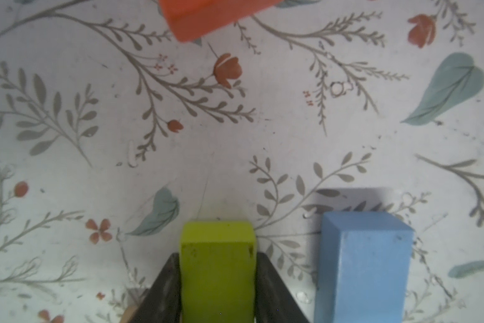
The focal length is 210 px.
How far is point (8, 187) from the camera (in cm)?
9.6
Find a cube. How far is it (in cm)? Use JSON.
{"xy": [366, 241], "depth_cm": 8.1}
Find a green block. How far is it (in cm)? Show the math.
Pixel: (217, 250)
Edge pixels: (181, 278), (254, 278)
Size in pixels = 254 − 181 = 73 px
Actual size ≈ 2.8 cm
Depth = focal length × actual size ÷ size in pixels = 210 × 2.8 ÷ 73 = 8.1 cm
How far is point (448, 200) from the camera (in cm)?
9.3
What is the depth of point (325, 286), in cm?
9.1
